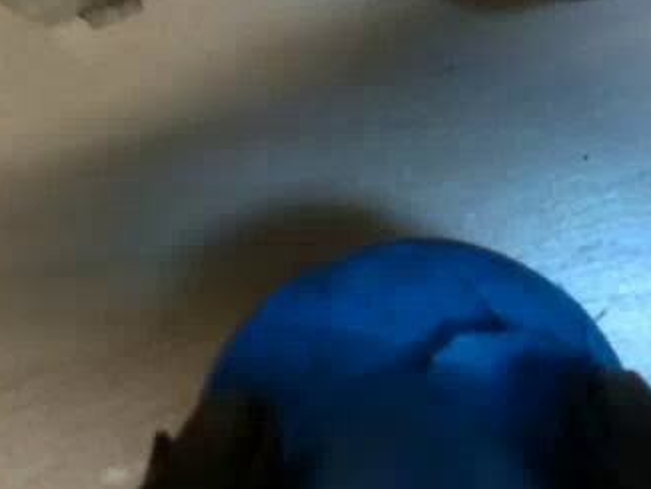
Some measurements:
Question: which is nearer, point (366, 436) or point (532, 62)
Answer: point (366, 436)

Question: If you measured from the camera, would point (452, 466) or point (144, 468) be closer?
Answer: point (452, 466)

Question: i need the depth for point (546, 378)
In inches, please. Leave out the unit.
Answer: 4.8

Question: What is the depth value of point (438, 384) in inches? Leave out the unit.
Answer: 4.6

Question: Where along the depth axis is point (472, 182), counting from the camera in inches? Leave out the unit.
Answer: 6.8

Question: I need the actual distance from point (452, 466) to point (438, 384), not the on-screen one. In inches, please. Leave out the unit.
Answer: 0.8

